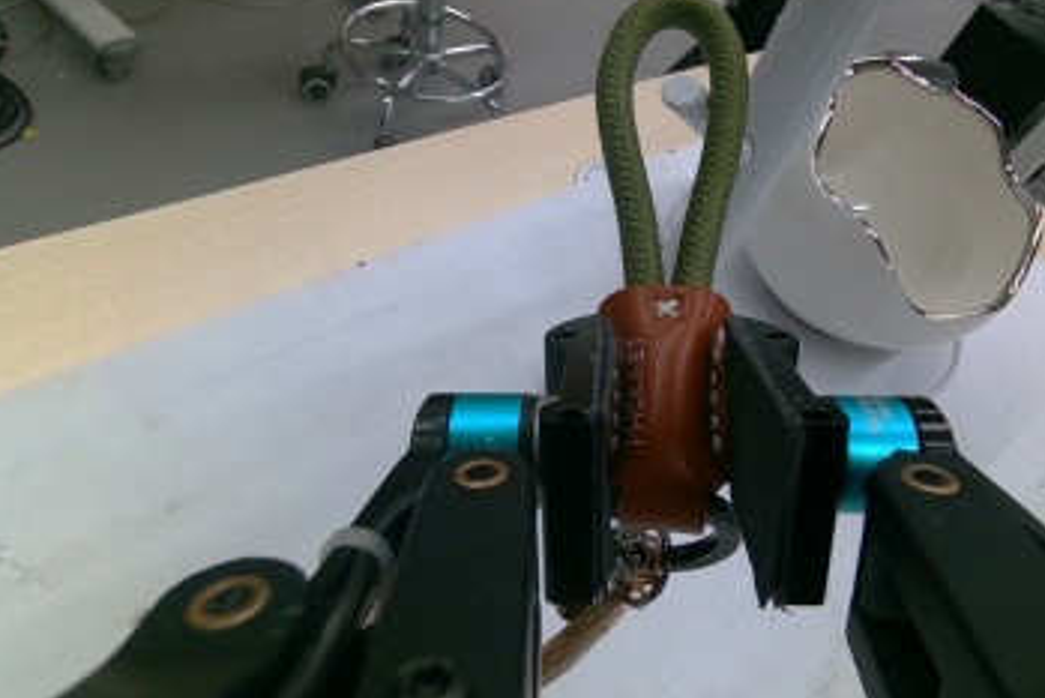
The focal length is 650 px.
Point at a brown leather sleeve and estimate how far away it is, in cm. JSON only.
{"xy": [666, 319], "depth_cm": 9.9}
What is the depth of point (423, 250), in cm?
29.3
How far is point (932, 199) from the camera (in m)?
0.323
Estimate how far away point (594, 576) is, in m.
0.080
